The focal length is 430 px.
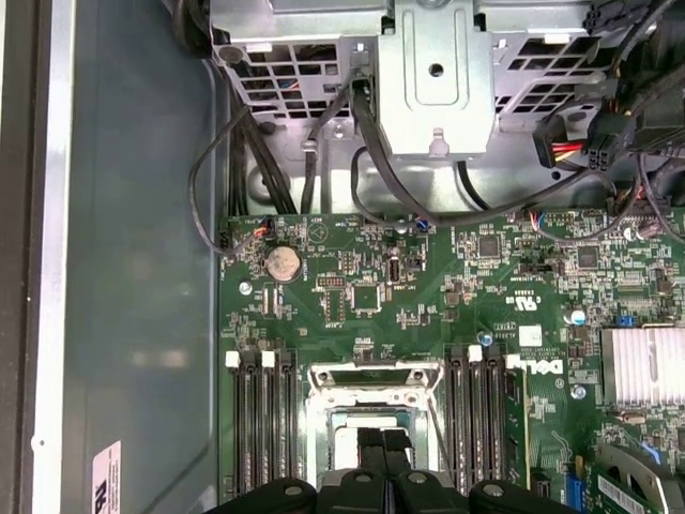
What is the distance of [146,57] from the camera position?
0.17 metres

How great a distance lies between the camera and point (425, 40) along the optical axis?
0.18m

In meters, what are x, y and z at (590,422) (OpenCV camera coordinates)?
(0.145, 0.092, 0.243)

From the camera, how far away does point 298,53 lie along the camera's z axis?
194 mm

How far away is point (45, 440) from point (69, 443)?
21 millimetres

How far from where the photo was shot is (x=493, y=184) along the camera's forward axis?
0.27 meters

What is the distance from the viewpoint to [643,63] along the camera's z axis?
18.1cm

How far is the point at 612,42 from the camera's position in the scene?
0.19 metres

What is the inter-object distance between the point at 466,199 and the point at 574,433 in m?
0.15

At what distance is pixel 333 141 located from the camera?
274mm

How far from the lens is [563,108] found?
242 mm

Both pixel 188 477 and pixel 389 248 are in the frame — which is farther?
pixel 389 248

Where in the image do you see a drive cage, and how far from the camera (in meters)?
(434,75), 0.178 meters

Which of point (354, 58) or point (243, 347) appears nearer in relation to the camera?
point (354, 58)

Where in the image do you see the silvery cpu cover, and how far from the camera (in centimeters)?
(375, 375), 24.5 centimeters

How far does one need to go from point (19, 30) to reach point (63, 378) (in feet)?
0.31

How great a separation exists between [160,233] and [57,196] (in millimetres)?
77

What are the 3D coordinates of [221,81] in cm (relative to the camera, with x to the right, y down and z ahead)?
(-7.4, -11.2, 26.1)

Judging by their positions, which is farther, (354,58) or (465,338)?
(465,338)
